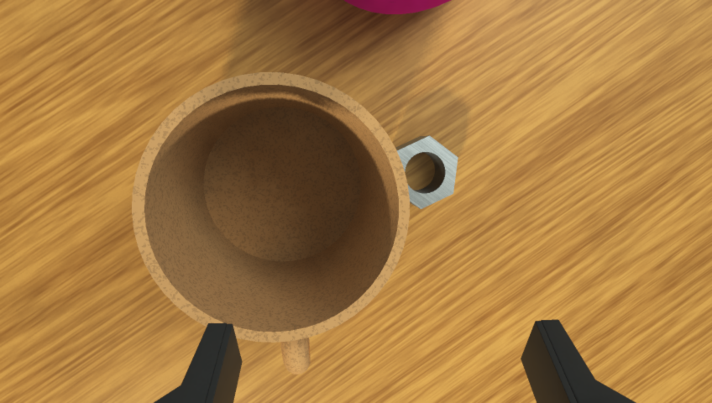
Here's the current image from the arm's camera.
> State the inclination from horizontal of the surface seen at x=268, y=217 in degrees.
0
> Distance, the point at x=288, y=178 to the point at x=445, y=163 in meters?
0.079
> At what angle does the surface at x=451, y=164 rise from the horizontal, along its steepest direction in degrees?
0
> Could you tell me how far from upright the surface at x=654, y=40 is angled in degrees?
90
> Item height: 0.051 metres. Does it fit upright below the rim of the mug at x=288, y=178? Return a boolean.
true
